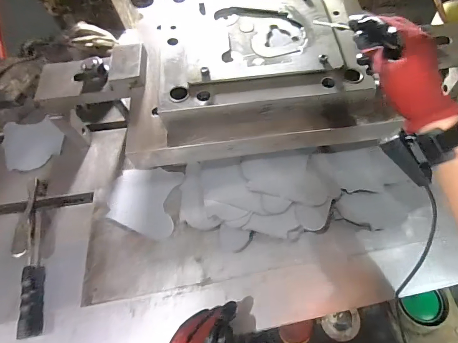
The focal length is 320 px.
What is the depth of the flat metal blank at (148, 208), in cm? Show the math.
Opposite edges: (159, 167), (146, 236)
Real size ≈ 12.9 cm
Apparent size = √((159 - 146)² + (236 - 167)²) = 70 px
Distance = focal length · real size / apparent size = 320 · 12.9 / 70 = 59.0 cm
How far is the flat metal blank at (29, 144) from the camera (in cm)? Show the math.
Opposite edges: (1, 143), (63, 143)
Real size ≈ 12.4 cm
Apparent size = 63 - 1 = 62 px
Distance = focal length · real size / apparent size = 320 · 12.4 / 62 = 64.0 cm
